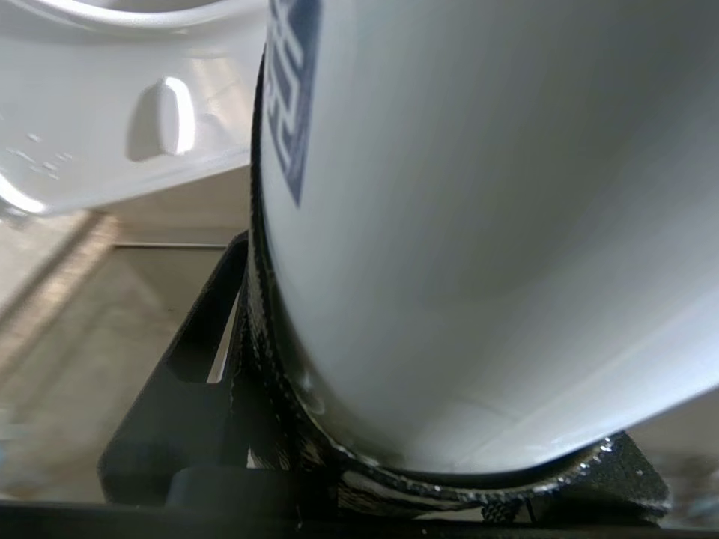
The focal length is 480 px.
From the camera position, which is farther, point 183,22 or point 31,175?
point 31,175

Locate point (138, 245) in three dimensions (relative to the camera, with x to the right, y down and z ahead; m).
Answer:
(-0.406, -0.043, 0.842)

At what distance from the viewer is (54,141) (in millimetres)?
258

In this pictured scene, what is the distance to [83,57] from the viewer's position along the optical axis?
0.22 m

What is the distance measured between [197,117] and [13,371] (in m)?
0.70

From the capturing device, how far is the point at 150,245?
0.83 metres

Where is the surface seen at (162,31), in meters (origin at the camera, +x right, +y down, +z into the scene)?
(-0.088, -0.106, 0.204)

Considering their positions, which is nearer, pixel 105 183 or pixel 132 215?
pixel 105 183

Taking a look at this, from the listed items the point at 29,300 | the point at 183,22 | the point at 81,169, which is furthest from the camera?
the point at 29,300

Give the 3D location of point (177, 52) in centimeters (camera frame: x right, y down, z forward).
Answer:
(-8.5, -10.1, 21.4)

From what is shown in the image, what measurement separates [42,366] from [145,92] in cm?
72.4

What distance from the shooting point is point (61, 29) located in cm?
21.0

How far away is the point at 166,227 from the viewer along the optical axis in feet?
2.63

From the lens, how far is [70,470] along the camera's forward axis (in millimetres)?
802

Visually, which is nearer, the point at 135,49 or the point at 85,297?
the point at 135,49

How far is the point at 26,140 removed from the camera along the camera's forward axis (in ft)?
0.85

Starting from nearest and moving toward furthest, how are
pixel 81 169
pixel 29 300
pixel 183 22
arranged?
1. pixel 183 22
2. pixel 81 169
3. pixel 29 300

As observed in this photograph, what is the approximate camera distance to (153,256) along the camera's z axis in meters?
0.83

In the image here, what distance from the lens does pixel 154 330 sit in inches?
39.41

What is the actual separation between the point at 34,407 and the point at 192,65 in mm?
775

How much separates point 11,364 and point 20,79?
0.65 m

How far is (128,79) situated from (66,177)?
91 millimetres

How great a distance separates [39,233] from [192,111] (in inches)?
28.97
